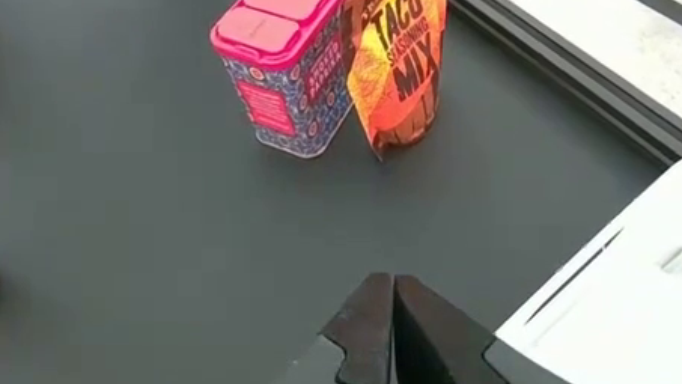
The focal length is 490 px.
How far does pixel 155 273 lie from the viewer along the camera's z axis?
26.7 cm

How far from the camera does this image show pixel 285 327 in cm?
24.2

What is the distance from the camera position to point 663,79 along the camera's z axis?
129.7 cm

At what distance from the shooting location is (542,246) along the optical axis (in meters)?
0.244

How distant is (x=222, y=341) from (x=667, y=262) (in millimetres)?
215

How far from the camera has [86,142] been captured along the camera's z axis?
323mm

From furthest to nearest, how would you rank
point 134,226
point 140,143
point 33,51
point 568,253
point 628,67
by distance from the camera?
point 628,67 → point 33,51 → point 140,143 → point 134,226 → point 568,253

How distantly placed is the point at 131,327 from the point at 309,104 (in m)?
0.149

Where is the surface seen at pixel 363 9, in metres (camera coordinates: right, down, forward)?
(0.009, -0.076, 0.205)

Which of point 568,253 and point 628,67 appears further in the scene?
point 628,67

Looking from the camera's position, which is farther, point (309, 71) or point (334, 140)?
point (334, 140)

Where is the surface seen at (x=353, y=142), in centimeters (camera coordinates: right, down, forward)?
(0.7, -2.9, 29.3)

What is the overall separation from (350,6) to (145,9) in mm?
255

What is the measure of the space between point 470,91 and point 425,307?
0.787ft

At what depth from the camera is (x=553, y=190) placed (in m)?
0.258

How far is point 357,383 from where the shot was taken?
6.0 centimetres

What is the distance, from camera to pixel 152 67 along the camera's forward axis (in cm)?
35.1

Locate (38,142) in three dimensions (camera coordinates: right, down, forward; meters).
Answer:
(-0.203, -0.033, 0.329)

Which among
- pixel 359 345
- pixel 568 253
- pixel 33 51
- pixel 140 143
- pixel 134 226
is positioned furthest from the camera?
pixel 33 51

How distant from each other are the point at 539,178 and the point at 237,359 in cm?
18.4

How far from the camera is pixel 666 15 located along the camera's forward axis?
140.8 cm

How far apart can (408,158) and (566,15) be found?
1.439m

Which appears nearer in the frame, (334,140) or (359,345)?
(359,345)
